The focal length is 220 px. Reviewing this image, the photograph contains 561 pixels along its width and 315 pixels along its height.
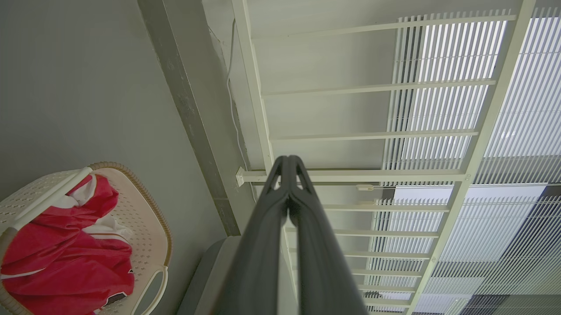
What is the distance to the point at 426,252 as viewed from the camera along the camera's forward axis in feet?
3.94

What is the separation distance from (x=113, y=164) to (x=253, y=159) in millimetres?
894

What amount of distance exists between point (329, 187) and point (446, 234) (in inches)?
23.54

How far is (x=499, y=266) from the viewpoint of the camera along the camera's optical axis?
129.8 centimetres

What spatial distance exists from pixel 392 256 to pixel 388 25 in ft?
3.94

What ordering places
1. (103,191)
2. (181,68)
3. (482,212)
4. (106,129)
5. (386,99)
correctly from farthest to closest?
(482,212) → (386,99) → (181,68) → (106,129) → (103,191)

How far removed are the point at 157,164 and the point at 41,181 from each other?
0.36 m

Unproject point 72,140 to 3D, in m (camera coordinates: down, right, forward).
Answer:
(-0.019, -0.404, 0.402)

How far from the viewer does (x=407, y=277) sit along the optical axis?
1.31 metres

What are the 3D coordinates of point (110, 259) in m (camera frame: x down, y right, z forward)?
(0.219, -0.336, 0.410)

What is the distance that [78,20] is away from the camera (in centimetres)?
41.4

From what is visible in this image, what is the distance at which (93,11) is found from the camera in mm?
444

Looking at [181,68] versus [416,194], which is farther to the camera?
[416,194]

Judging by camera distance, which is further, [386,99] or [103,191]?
[386,99]

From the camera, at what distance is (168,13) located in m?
0.58

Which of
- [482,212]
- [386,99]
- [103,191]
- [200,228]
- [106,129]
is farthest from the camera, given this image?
[482,212]

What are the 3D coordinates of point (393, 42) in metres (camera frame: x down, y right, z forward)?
(-0.437, 0.461, 0.848)

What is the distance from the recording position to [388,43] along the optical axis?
2.798 ft

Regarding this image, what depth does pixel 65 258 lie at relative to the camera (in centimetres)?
33.5

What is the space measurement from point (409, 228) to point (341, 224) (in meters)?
0.37

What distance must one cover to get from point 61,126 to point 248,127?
79.3 centimetres

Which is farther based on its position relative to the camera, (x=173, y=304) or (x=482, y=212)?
(x=482, y=212)

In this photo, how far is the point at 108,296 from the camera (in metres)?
0.36
